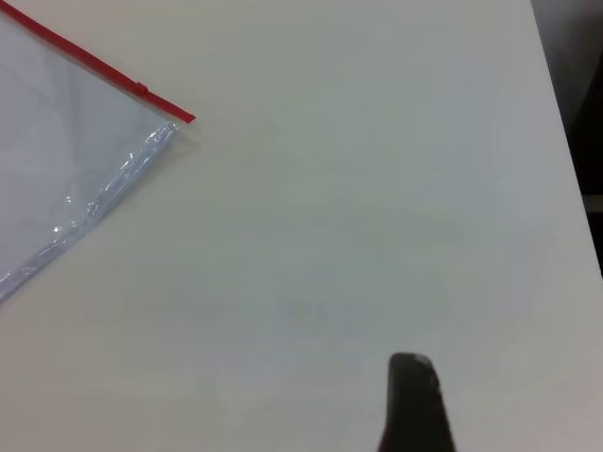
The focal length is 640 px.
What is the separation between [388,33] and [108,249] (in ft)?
1.143

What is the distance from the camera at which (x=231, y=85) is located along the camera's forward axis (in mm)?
605

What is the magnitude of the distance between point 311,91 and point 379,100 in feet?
0.211

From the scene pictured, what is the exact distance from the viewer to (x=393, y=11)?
0.667 m

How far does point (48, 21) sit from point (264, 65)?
0.706ft

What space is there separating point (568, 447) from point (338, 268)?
207 millimetres

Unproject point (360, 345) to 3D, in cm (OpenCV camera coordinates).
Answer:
(4.4, 9.0, 48.6)

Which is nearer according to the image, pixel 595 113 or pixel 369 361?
pixel 369 361

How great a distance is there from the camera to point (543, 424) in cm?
46.5

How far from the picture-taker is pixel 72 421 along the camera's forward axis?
0.447m

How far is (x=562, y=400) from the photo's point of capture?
475 millimetres

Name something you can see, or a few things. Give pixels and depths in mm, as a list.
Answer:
- bag [40, 173]: 544 mm
- zipper [73, 53]: 611 mm

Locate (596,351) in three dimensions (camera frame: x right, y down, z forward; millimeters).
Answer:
(224, 96, 496)

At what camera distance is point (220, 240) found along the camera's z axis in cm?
52.3

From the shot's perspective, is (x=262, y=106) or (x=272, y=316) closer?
(x=272, y=316)

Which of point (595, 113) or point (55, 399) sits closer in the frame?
point (55, 399)

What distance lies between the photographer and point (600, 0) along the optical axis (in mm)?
869

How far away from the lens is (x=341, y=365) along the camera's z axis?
1.567ft
